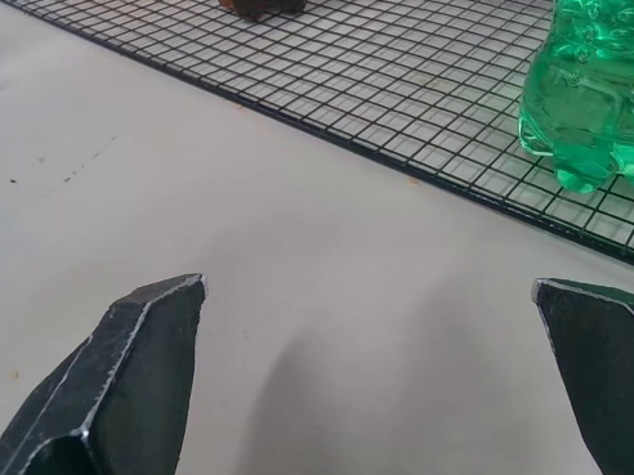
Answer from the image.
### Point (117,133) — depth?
Somewhere near 215 millimeters.

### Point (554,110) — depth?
Somewhere near 163 millimeters.

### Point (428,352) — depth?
Somewhere near 132 millimeters.

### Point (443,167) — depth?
Somewhere near 185 millimeters.

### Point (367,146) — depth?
Somewhere near 199 millimeters.

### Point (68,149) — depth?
Somewhere near 208 millimeters.

